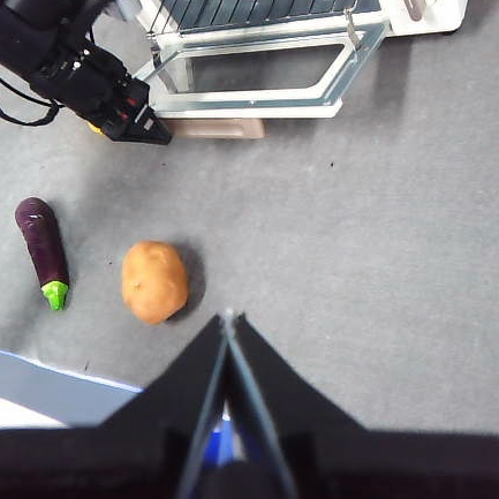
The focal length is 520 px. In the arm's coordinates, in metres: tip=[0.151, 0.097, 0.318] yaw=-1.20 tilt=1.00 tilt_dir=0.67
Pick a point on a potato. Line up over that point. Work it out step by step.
Potato: pixel (156, 281)
Where the gripper would land: (412, 472)
Error right in the image ≈ -0.199 m
Error up in the image ≈ 0.166 m
Image right, in the arm's axes = (cos(yaw), sin(yaw)) = (cos(-1.20), sin(-1.20)) = (0.362, -0.932)
Image up, in the arm's axes = (-sin(yaw), cos(yaw)) = (0.932, 0.362)
Move = error right × image right + error up × image up = -0.199 × (0.362, -0.932) + 0.166 × (0.932, 0.362) = (0.083, 0.246) m
New position = tip + move = (0.151, 0.097) + (0.083, 0.246) = (0.234, 0.343) m
Distance to move = √(0.083² + 0.246²) = 0.260 m
Lined up before the move (within 0.02 m)? 0.260 ≥ 0.02, so no
